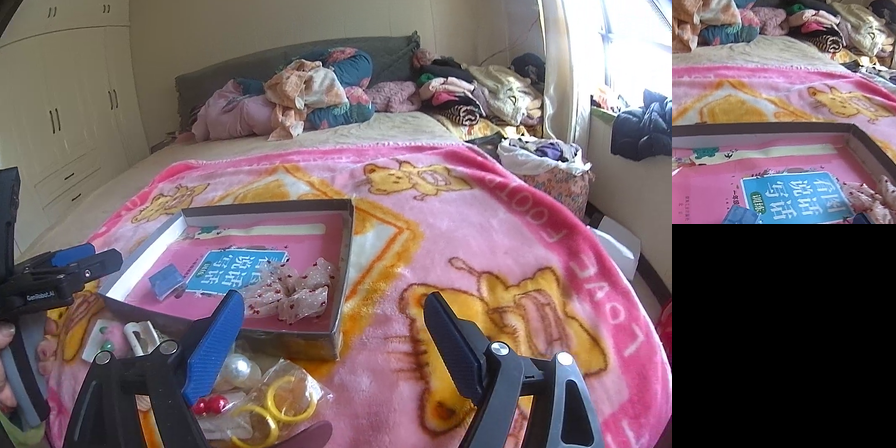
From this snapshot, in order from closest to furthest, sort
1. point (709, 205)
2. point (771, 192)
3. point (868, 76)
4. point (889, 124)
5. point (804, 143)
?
point (709, 205)
point (771, 192)
point (804, 143)
point (889, 124)
point (868, 76)

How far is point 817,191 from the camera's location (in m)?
0.268

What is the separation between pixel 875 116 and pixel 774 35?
122.9cm

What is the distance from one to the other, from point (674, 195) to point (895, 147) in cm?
38.7

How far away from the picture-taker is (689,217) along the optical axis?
20.3cm

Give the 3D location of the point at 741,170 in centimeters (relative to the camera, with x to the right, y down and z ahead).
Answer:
(-5.3, 7.3, 28.2)

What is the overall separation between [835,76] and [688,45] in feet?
2.078

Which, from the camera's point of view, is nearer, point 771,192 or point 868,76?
point 771,192

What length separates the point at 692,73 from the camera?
1.912 ft

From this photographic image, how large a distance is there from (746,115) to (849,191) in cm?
24.2

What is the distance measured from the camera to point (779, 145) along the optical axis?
34.6cm

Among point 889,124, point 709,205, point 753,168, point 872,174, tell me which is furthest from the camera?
point 889,124

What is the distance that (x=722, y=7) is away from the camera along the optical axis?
1.051 meters

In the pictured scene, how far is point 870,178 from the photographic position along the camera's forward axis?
0.315 meters

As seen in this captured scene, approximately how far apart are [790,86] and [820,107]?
5.06 inches

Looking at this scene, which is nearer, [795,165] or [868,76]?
[795,165]

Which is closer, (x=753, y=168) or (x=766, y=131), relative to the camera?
(x=753, y=168)

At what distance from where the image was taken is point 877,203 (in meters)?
0.222

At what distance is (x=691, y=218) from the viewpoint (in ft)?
0.662

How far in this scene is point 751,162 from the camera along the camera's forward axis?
0.987 feet

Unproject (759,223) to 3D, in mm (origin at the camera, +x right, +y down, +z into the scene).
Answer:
(-21, 102, 195)

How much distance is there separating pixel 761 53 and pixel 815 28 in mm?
759

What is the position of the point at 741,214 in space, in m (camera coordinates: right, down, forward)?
(-0.037, 0.091, 0.192)
